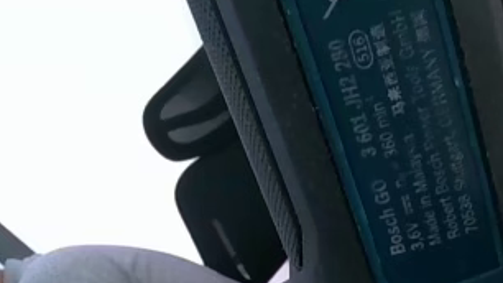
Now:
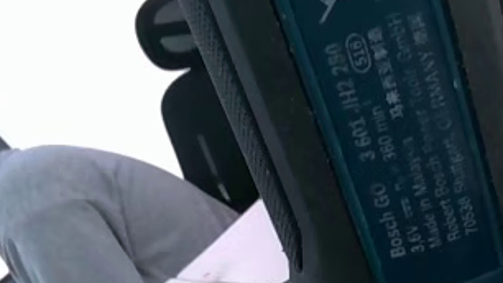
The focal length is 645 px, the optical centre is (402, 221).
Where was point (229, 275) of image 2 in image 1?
out of view
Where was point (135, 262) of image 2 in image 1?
out of view
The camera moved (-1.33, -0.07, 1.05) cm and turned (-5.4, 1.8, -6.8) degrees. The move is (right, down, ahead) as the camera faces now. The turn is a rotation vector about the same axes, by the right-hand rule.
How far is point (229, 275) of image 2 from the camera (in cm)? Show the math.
Same point in image 1: out of view, so can't triangulate
Depth ≈ 58.7 cm
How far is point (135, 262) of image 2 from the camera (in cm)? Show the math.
Same point in image 1: out of view, so can't triangulate
Depth ≈ 93.4 cm
